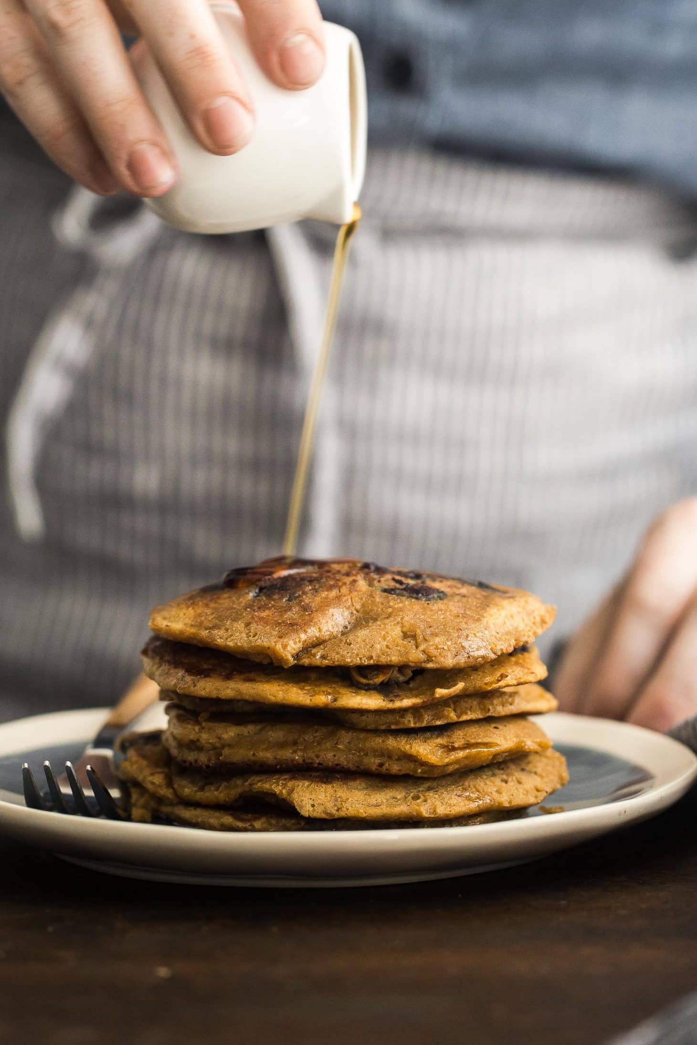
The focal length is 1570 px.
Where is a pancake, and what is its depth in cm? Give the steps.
Position in the image: (358, 787)
Endpoints: (123, 778), (562, 784)
Size in pixels = sqrt((562 - 123)**2 + (784 - 778)**2) = 439 px
True size ~ 12.3 cm
Depth = focal length * true size / size in pixels = 1570 * 12.3 / 439 = 44.0 cm
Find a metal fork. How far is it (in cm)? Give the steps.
Position in the image: (92, 765)
Endpoints: (54, 812), (155, 684)
Size in pixels = sqrt((155 - 54)**2 + (812 - 684)**2) = 163 px
True size ~ 5.0 cm
Depth = focal length * true size / size in pixels = 1570 * 5.0 / 163 = 48.2 cm
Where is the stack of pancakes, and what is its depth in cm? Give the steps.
Position in the image: (343, 703)
Endpoints: (126, 741), (553, 697)
Size in pixels = sqrt((553 - 126)**2 + (741 - 697)**2) = 429 px
True size ~ 12.2 cm
Depth = focal length * true size / size in pixels = 1570 * 12.2 / 429 = 44.6 cm
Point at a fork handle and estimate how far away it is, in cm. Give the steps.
Position in the image: (128, 710)
Endpoints: (95, 746), (152, 680)
Size in pixels = sqrt((152 - 95)**2 + (746 - 680)**2) = 87 px
True size ~ 3.1 cm
Depth = focal length * true size / size in pixels = 1570 * 3.1 / 87 = 55.9 cm
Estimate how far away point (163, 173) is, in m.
0.485
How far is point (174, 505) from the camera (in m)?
0.768
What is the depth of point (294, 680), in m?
0.439
